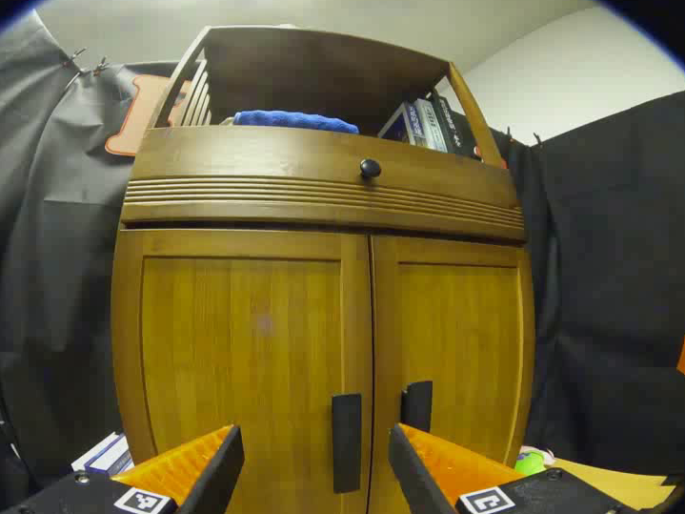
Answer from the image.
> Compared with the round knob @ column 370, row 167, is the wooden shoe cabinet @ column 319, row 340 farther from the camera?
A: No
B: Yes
A: No
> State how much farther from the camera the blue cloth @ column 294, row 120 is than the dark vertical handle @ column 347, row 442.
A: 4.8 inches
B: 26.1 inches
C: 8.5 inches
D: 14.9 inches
A: 4.8 inches
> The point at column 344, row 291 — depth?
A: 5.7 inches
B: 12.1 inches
B: 12.1 inches
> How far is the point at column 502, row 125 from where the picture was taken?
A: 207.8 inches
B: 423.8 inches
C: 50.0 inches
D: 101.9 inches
C: 50.0 inches
